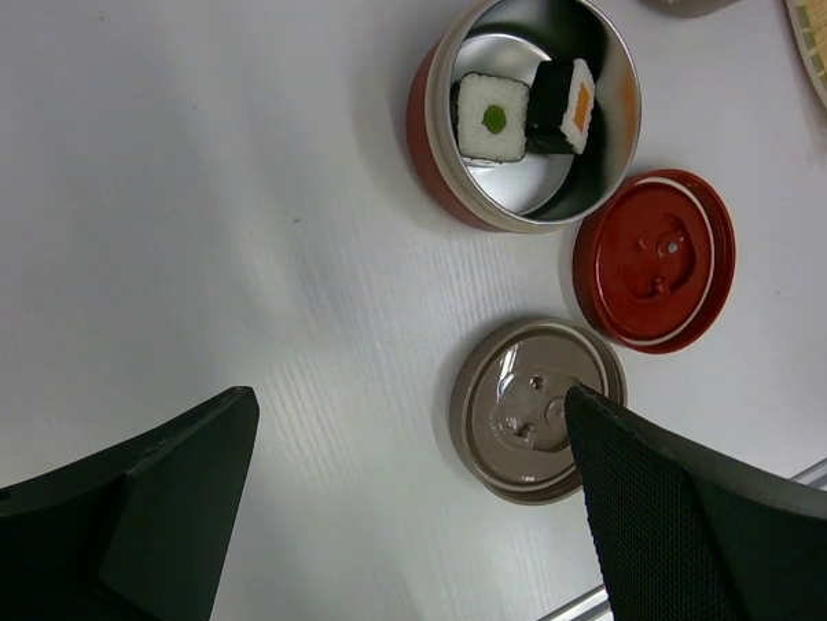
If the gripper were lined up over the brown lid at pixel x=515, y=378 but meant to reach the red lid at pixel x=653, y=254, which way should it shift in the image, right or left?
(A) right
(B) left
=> A
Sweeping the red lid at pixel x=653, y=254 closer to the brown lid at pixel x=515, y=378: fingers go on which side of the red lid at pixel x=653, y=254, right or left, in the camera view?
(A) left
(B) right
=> B
